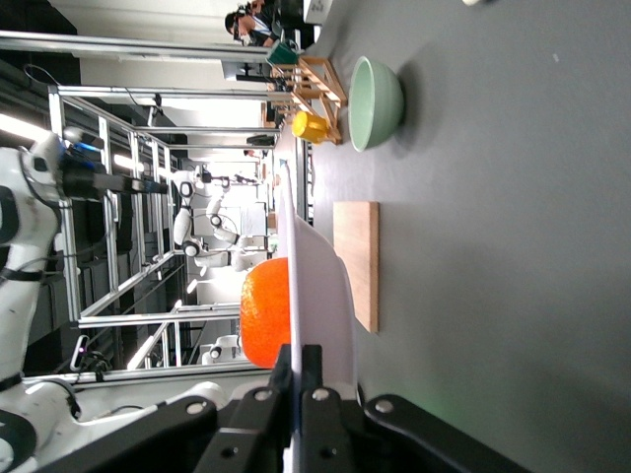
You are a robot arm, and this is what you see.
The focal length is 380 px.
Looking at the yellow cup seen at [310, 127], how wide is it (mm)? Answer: 60 millimetres.
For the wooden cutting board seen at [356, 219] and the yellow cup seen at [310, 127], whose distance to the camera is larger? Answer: The yellow cup.
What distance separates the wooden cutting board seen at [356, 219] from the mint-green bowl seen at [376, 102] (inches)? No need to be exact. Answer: 12 inches.
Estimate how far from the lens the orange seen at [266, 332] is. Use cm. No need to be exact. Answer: 20 centimetres.
